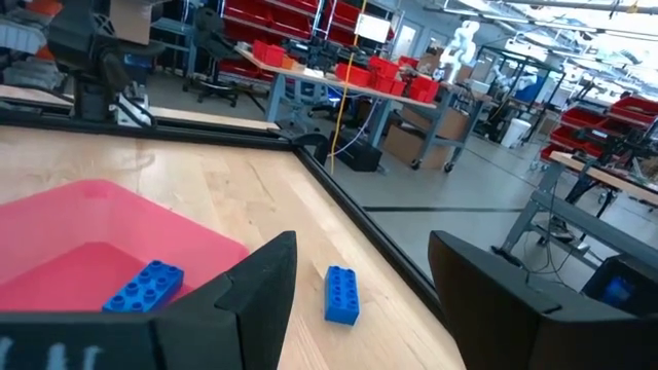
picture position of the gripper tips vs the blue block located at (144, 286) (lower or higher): higher
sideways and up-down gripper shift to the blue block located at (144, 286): 0.171 metres to the left, 0.123 metres down
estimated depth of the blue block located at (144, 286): 0.283 metres
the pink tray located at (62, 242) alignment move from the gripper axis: 0.259 metres to the left, 0.099 metres down
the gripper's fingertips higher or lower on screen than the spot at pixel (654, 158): lower
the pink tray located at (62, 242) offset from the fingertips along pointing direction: 0.171 metres
